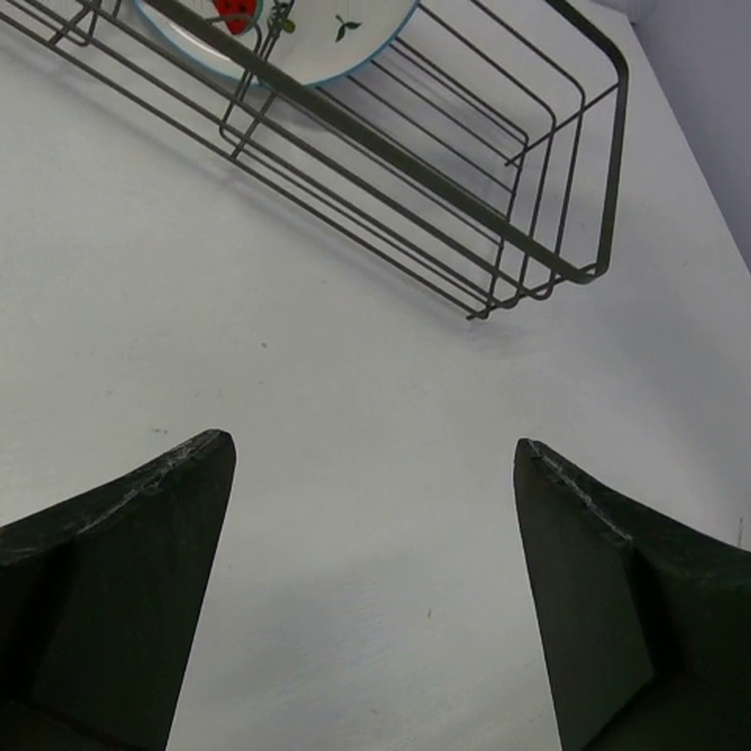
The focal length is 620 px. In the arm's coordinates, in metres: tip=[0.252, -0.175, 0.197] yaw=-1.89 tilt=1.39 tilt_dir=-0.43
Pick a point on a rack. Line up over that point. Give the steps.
Rack: pixel (445, 157)
Going straight down, the gripper lands at: (185, 566)
Offset right in the picture ≈ 0.148 m
Offset up in the picture ≈ 0.333 m
Picture right, in the arm's axes = (cos(yaw), sin(yaw)) = (cos(-1.89), sin(-1.89)) = (-0.314, -0.949)
Picture up, in the arm's axes = (-sin(yaw), cos(yaw)) = (0.949, -0.314)
Move = offset right * picture right + offset up * picture up = 0.148 * (-0.314, -0.949) + 0.333 * (0.949, -0.314) = (0.270, -0.245) m
Target = tip + move = (0.252, -0.175) + (0.270, -0.245) = (0.522, -0.420) m
Distance to move = sqrt(0.270^2 + (-0.245)^2) = 0.365 m
Lined up before moving (within 0.02 m)? 0.365 >= 0.02, so no
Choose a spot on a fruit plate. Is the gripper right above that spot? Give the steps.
Fruit plate: pixel (329, 38)
Going straight down, the gripper lands at: (185, 566)
Offset right in the picture ≈ 0.019 m
Offset up in the picture ≈ 0.310 m
Picture right, in the arm's axes = (cos(yaw), sin(yaw)) = (cos(-1.89), sin(-1.89)) = (-0.314, -0.949)
Picture up, in the arm's axes = (-sin(yaw), cos(yaw)) = (0.949, -0.314)
Move = offset right * picture right + offset up * picture up = 0.019 * (-0.314, -0.949) + 0.310 * (0.949, -0.314) = (0.288, -0.115) m
Target = tip + move = (0.252, -0.175) + (0.288, -0.115) = (0.540, -0.290) m
Distance to move = sqrt(0.288^2 + (-0.115)^2) = 0.310 m
Lined up (within 0.02 m)? 0.310 >= 0.02, so no
